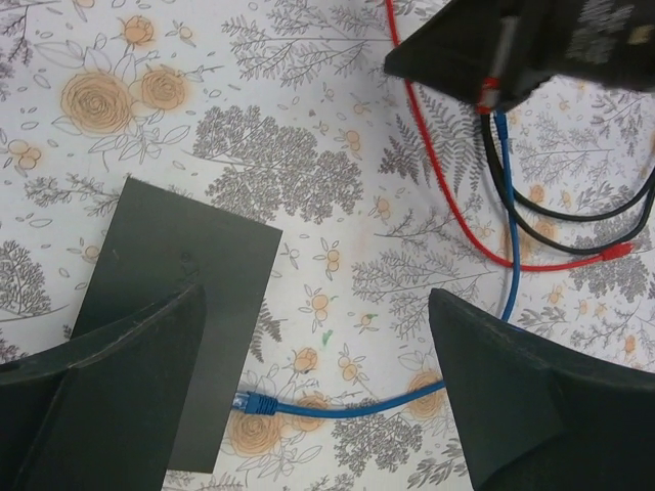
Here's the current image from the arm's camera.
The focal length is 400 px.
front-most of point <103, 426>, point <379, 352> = Point <103, 426>
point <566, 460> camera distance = 68 millimeters
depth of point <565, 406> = 67 millimeters
